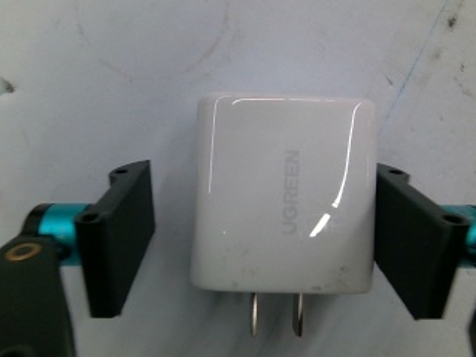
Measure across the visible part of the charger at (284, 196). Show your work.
True size ≈ 4.8 cm
Edge pixels: (280, 291), (289, 96)
Size in the image = √((289 - 280)² + (291 - 96)²) = 195 px
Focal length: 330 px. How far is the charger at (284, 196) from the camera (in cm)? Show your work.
Depth = focal length · true size / size in the image = 330 · 4.8 / 195 = 8.1 cm
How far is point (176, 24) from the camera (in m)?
0.11
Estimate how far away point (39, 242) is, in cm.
6.8
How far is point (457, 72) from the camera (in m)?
0.11
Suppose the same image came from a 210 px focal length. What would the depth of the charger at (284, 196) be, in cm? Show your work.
Depth = focal length · true size / size in the image = 210 · 4.8 / 195 = 5.2 cm
